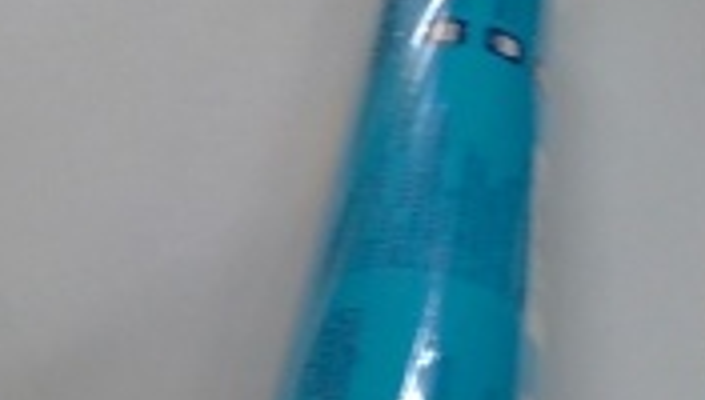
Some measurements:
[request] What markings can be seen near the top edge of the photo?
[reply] There are two small pale shapes with dark outlines, side by side.
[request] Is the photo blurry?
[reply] Yes, the photo is blurry.
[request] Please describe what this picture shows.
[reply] A blurry close-up shows a shiny blue tube-like object with unreadable darker printing, lying against a plain grey background.
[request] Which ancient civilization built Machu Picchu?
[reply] Machu Picchu was built by the Inca.
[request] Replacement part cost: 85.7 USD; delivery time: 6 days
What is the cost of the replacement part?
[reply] The replacement part costs 85.7 USD.
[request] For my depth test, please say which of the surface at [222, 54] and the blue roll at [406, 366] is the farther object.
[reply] surface at [222, 54]
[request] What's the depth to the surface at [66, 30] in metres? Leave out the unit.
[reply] 0.365
